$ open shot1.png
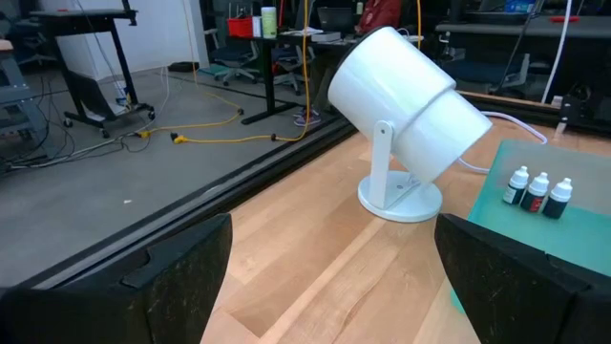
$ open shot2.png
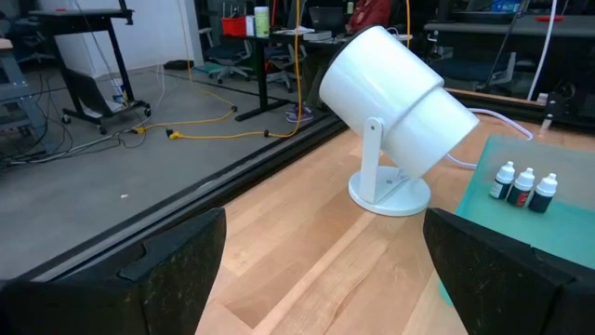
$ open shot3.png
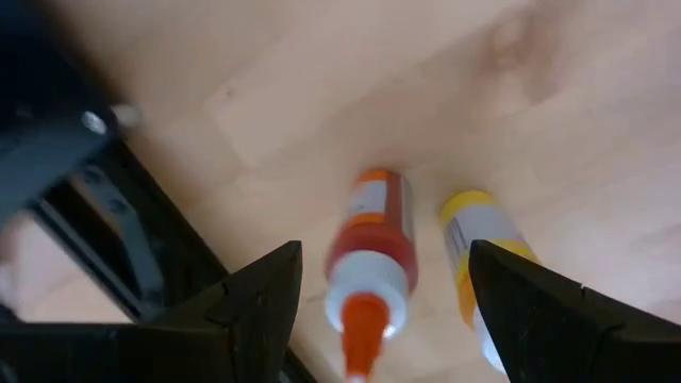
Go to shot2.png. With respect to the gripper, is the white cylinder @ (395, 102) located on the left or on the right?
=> right
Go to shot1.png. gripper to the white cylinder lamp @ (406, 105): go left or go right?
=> right
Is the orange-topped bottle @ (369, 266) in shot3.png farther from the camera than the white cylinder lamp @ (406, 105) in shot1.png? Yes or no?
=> no
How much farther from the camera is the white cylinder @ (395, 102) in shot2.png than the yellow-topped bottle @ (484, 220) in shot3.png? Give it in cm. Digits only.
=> 13.8
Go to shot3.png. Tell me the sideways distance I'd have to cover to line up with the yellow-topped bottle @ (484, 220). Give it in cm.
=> 5.5 right
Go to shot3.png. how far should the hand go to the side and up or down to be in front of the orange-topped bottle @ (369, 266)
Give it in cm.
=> 0.2 left, 0.4 down
